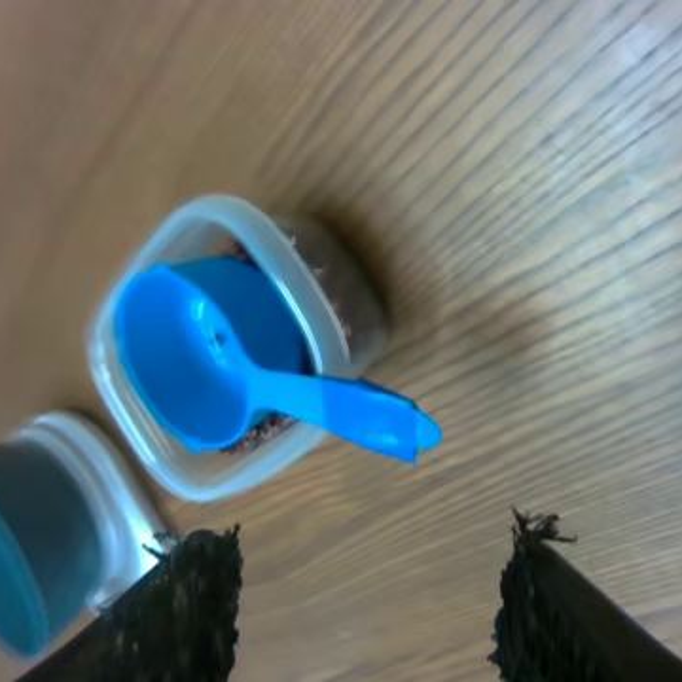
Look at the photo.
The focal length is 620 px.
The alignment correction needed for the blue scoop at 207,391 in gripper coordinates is 9cm left and 8cm down.
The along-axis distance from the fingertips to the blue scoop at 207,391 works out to 20cm.
